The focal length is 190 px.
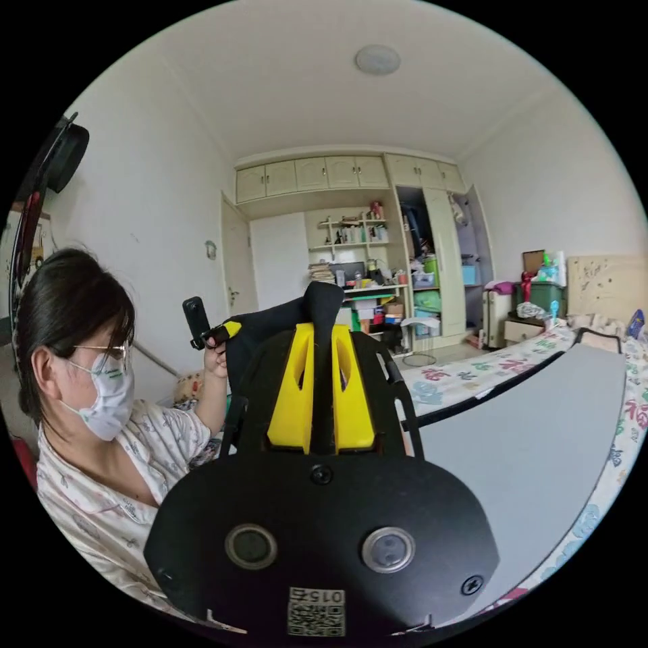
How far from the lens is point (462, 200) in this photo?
119.41 inches

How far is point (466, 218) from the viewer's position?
3.109 meters

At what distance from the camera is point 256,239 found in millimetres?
3973

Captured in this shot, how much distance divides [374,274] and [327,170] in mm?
2351

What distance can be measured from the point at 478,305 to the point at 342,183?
12.812 ft

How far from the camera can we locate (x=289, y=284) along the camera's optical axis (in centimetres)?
412.3

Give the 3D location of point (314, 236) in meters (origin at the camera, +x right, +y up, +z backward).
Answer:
(-0.145, 2.094, -3.959)

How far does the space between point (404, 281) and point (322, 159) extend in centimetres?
299.0

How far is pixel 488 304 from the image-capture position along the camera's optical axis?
8.399 feet

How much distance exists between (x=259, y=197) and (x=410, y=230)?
302.9 centimetres

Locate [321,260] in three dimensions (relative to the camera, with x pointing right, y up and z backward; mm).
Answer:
(21, 1530, -3992)

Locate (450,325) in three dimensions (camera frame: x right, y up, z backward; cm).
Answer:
(264.3, 9.4, -335.5)

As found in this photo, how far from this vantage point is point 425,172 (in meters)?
2.814

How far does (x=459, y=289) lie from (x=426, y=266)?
82.8 cm

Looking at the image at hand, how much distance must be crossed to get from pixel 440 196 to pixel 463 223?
2.818 feet

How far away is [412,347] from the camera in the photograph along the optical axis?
342.1 centimetres

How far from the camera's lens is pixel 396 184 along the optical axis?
2907 millimetres

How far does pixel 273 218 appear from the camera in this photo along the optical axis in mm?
3888
